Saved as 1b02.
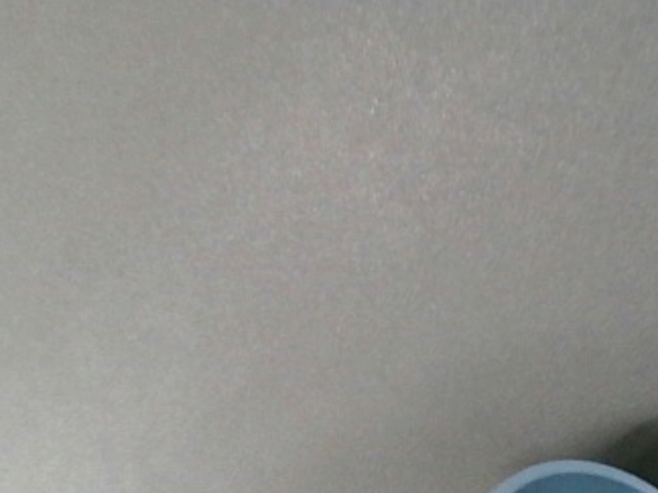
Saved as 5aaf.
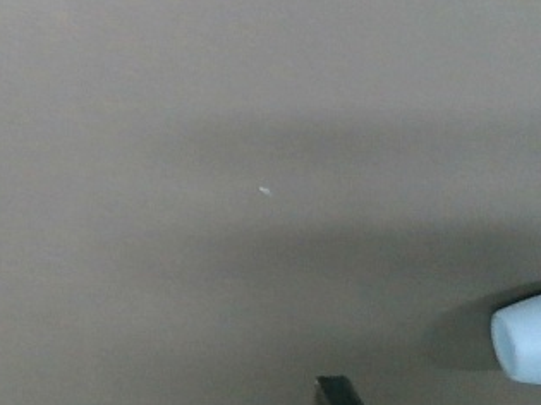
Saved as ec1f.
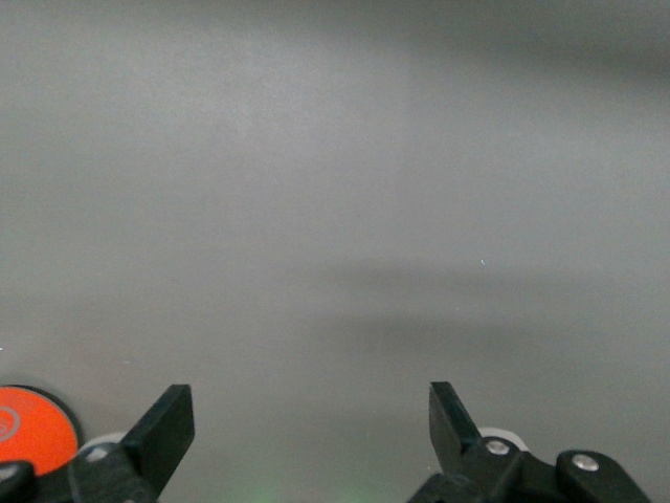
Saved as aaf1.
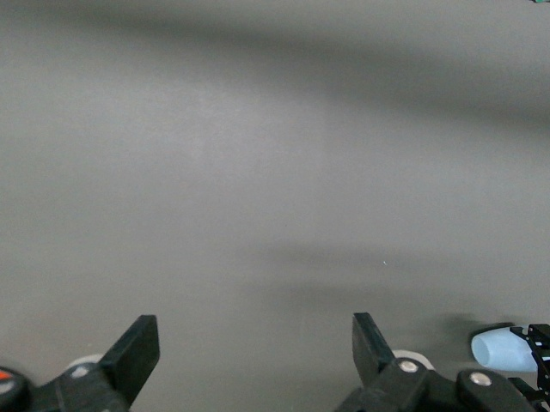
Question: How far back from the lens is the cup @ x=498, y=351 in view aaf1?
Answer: The range from the camera to the cup @ x=498, y=351 in view aaf1 is 57.0 centimetres.

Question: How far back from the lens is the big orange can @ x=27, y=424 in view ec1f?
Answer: The estimated depth of the big orange can @ x=27, y=424 in view ec1f from the camera is 57.7 centimetres.

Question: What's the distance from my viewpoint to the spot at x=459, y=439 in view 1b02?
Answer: The distance from the camera to the spot at x=459, y=439 in view 1b02 is 19.6 centimetres.

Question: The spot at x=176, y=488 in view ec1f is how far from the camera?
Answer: The distance between the lens and the spot at x=176, y=488 in view ec1f is 65.9 centimetres.

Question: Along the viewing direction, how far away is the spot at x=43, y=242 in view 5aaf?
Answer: The spot at x=43, y=242 in view 5aaf appears at a camera distance of 49.1 centimetres.

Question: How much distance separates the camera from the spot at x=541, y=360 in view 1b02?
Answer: The range from the camera to the spot at x=541, y=360 in view 1b02 is 17.7 centimetres.

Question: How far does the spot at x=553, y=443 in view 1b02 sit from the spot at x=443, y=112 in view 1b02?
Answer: The direct distance between the spot at x=443, y=112 in view 1b02 and the spot at x=553, y=443 in view 1b02 works out to 8.1 centimetres.

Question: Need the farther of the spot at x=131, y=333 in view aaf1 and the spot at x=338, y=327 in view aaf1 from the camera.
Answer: From the camera's viewpoint, the farther of the spot at x=131, y=333 in view aaf1 and the spot at x=338, y=327 in view aaf1 is the spot at x=338, y=327 in view aaf1.

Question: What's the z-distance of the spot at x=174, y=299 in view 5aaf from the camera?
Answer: Along the camera's viewing axis, the spot at x=174, y=299 in view 5aaf is 52.1 centimetres out.

